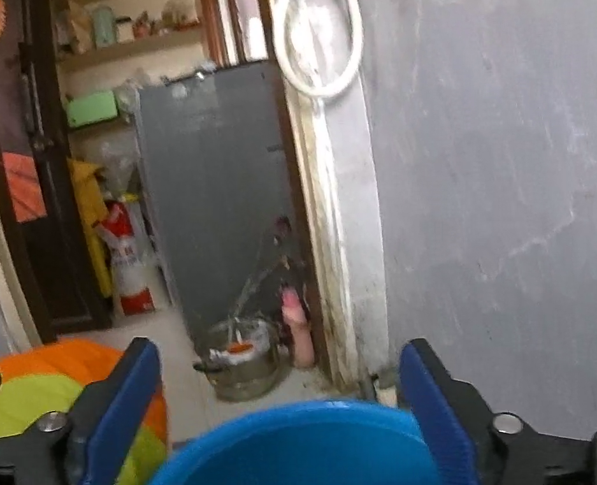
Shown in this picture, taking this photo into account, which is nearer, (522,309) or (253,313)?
(522,309)

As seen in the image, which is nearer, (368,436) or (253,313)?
(368,436)

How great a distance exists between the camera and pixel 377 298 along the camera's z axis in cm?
90.8

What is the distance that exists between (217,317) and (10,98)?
1173 mm

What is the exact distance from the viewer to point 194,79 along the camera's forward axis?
3.312ft

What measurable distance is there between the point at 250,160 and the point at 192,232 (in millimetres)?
268

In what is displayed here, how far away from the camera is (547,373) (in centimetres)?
45.7

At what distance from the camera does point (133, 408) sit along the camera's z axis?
87 mm

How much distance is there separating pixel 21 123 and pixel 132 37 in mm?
778

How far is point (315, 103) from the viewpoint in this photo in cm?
76.0

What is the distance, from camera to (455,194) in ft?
1.94

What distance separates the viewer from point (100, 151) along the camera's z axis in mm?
1562

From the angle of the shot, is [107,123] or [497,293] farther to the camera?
[107,123]

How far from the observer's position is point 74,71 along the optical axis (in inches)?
64.01

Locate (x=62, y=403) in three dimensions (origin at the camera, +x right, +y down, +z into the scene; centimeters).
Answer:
(-18.2, 12.8, 24.7)

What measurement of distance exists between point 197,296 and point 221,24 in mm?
1383

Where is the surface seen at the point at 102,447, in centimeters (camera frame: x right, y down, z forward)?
(-4.1, 4.4, 6.8)

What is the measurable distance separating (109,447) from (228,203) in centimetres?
107.5

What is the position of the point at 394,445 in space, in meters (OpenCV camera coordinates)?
(0.091, 0.187, 0.321)

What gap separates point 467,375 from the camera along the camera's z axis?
652 millimetres

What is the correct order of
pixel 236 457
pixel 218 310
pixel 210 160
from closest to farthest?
pixel 236 457, pixel 210 160, pixel 218 310

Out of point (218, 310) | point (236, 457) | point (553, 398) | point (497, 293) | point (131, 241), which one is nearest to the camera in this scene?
point (236, 457)

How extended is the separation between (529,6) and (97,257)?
1.69 metres
